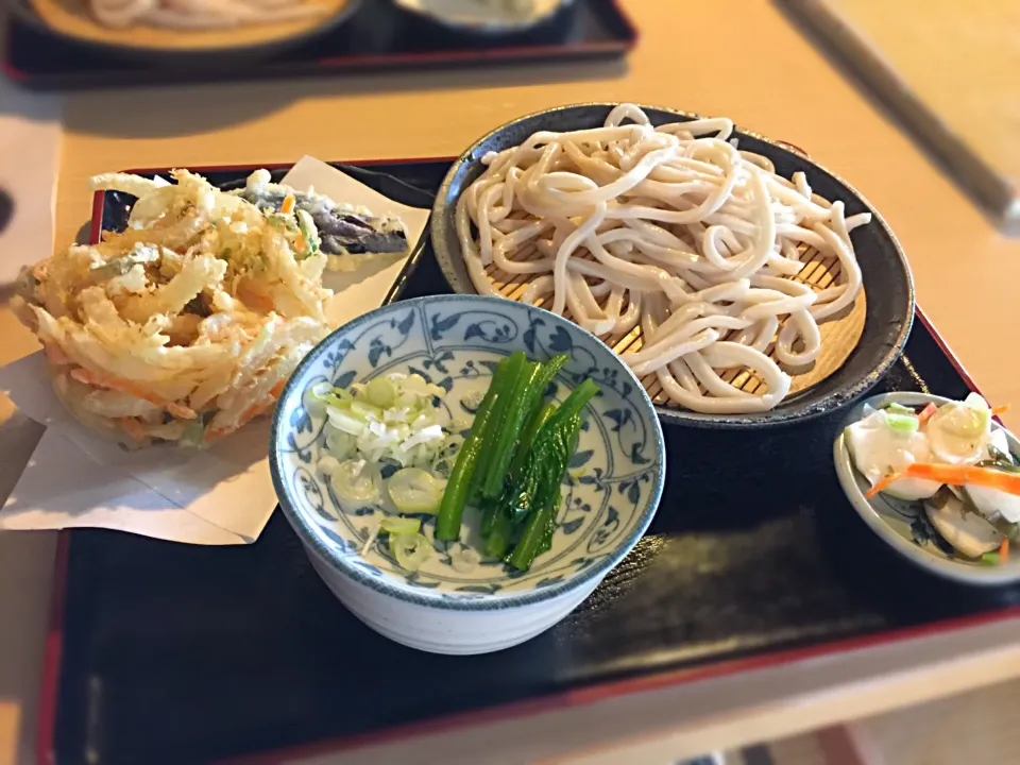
Q1. What's the depth of the shredded vegetable tempura seen at x=179, y=312 in this frame in centimetres? Digits only.
A1. 42.9

Q2. How far is it from the blue and white ceramic bowl seen at x=455, y=579 over to the green vegetable stalk seen at x=468, y=463 in centimetres? Digits only.
A2. 4.3

Q3. Estimate depth: the blue and white ceramic bowl seen at x=455, y=579. (Unit: centimetres) Digits only.
A3. 39.9

Q4. Distance of the green vegetable stalk seen at x=468, y=463 from the lens in centimetres? Digits only.
A4. 42.0

